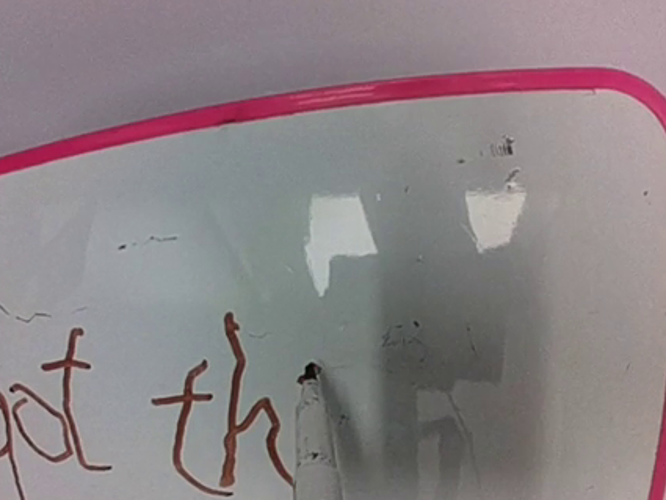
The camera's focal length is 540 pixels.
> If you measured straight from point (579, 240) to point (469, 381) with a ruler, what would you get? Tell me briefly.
Measured point to point, point (579, 240) and point (469, 381) are 50 millimeters apart.
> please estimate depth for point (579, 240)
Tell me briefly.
Point (579, 240) sits 135 millimeters from the camera.
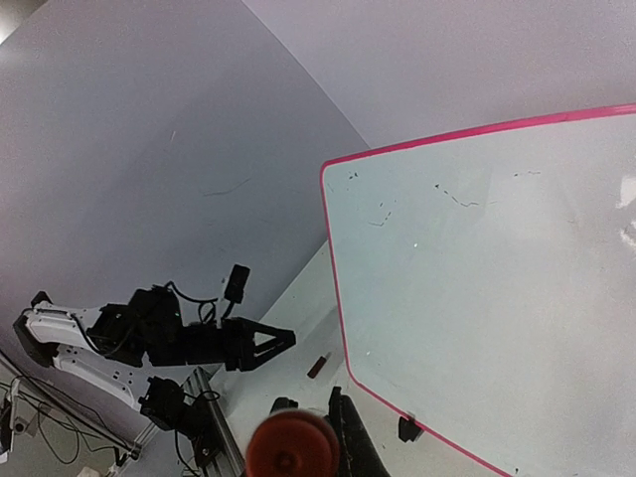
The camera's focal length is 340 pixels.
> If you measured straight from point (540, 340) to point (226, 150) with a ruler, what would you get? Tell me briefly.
Measured point to point, point (540, 340) and point (226, 150) are 744 millimeters apart.
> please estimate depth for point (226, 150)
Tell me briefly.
Point (226, 150) sits 781 millimeters from the camera.
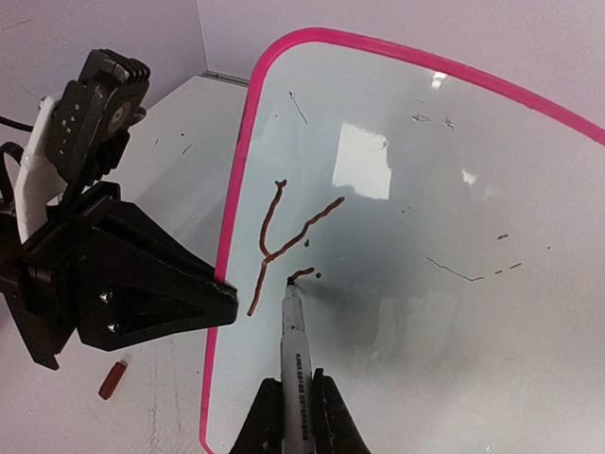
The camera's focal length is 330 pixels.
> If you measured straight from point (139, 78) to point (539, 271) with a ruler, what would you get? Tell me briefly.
Measured point to point, point (139, 78) and point (539, 271) are 183 millimeters apart.
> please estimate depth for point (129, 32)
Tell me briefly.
Point (129, 32) sits 441 millimeters from the camera.
